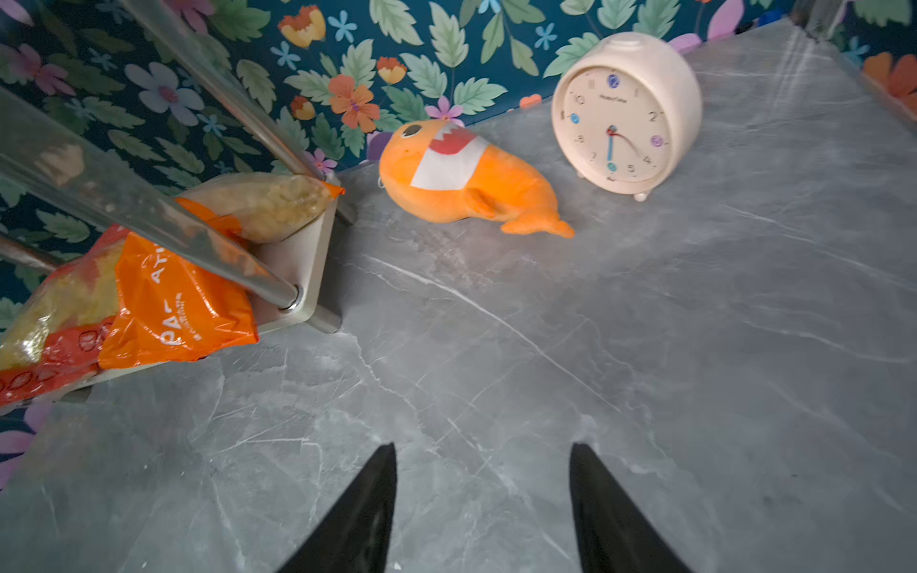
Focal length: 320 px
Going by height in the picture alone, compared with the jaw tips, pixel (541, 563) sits lower.
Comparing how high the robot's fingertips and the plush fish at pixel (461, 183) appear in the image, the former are lower.
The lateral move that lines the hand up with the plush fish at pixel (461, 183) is 1.5 cm left.
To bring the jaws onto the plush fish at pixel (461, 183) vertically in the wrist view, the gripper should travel 2.1 cm up.
